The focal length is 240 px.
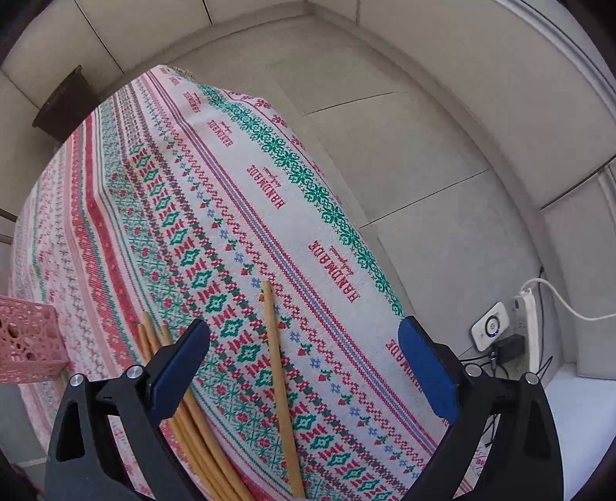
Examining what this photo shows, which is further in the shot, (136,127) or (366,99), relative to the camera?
(366,99)

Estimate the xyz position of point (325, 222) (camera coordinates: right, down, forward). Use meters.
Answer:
(0.011, -0.016, 0.141)

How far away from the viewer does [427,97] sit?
48.6cm

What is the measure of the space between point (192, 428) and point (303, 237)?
0.144m

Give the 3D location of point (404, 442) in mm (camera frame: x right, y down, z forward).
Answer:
(59, 115, 101)

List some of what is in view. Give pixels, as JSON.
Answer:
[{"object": "power strip", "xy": [528, 324]}]

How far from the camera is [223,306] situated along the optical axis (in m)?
0.132

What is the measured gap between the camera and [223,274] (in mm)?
137

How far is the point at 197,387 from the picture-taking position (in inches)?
4.72

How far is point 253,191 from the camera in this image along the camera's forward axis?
5.85 inches

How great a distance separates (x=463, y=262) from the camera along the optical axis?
0.377m

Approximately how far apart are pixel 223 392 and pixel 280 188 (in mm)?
131

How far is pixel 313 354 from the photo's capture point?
12.2 cm

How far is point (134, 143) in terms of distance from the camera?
162 mm

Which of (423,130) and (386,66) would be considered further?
(386,66)

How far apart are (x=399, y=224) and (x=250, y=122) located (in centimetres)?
31.9

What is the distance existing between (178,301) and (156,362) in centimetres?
7.2

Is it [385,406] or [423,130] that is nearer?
[385,406]
